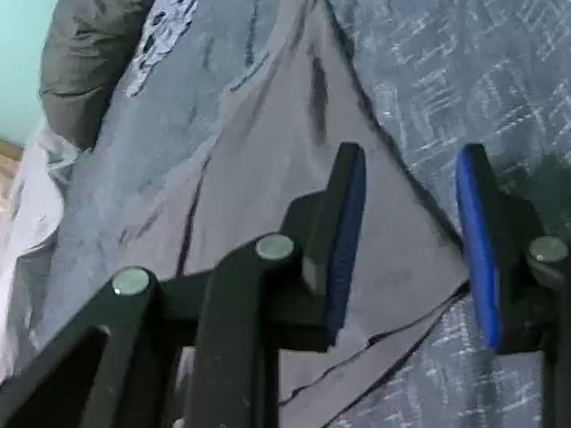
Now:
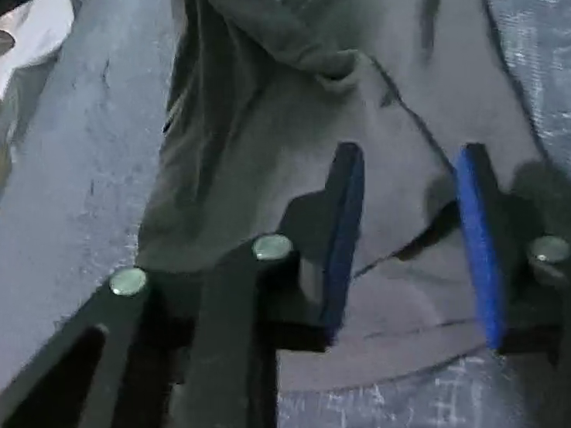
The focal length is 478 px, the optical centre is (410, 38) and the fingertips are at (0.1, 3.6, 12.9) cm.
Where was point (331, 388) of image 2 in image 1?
out of view
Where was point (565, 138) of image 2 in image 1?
[428, 164]
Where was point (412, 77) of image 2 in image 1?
[314, 160]
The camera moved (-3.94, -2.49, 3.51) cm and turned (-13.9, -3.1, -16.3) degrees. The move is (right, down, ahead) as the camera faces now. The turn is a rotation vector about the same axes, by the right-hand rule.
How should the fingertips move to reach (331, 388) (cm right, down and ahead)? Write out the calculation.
Same point in image 1: out of view, so can't triangulate
Depth by eye: about 13.9 cm
Right of the camera: about -2.9 cm
Down from the camera: about 12.9 cm
From the fingertips = (right, down, depth) - fingertips = (-2.9, 12.9, 13.9) - (0.1, 3.6, 12.9) = (-3.0, 9.3, 1.0) cm
Is that point where the fingertips would close? no
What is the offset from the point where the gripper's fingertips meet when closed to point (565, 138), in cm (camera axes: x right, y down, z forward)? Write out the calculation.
Same point in image 1: (428, 164)
Lens distortion: too large to triangulate
Depth by eye: about 13.8 cm
Right of the camera: about 4.7 cm
Down from the camera: about 3.1 cm
From the fingertips = (right, down, depth) - fingertips = (4.7, 3.1, 13.8) - (0.1, 3.6, 12.9) = (4.6, -0.5, 0.9) cm
Is that point where the fingertips would close? maybe
